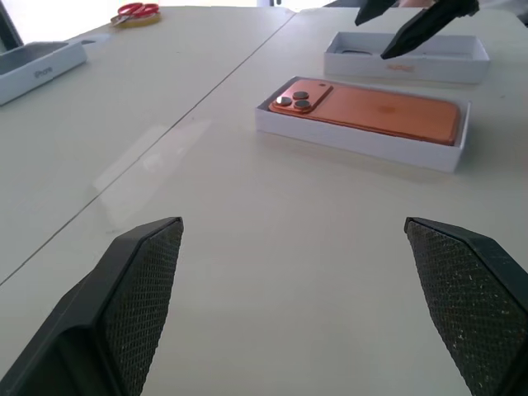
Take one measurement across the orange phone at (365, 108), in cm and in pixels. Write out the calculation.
Physical size: about 15.8 cm
Edge pixels: (281, 94), (457, 125)
Apparent size = sqrt((457 - 281)^2 + (125 - 94)^2) = 179 px
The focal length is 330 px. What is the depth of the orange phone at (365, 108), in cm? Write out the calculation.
Depth = focal length * physical size / apparent size = 330 * 15.8 / 179 = 29.1 cm
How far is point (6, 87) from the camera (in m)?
0.415
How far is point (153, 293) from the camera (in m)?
0.076
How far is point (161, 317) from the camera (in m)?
0.081
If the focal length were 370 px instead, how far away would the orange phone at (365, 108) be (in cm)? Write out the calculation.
Depth = focal length * physical size / apparent size = 370 * 15.8 / 179 = 32.7 cm
